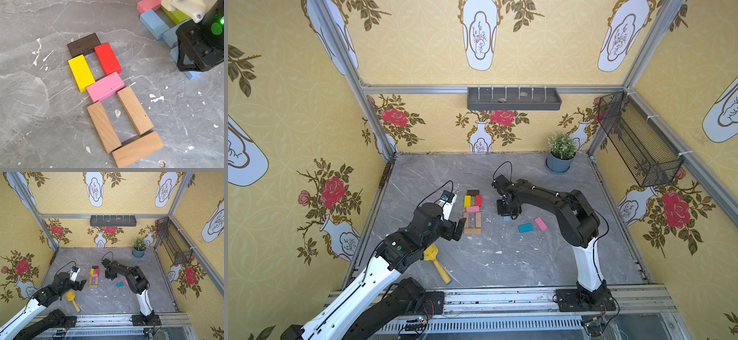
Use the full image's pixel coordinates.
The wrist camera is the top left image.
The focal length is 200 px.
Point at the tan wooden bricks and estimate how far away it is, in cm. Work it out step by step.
Position in the image: (134, 109)
Edge pixels: (122, 89), (147, 131)
Size in the image = √((147 - 122)² + (131 - 89)²) = 49 px
Real size ≈ 7.4 cm
Depth = focal length · real size / size in the image = 200 · 7.4 / 49 = 30.2 cm
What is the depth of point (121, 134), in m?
0.316
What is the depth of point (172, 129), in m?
0.316
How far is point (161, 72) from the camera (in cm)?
36.1
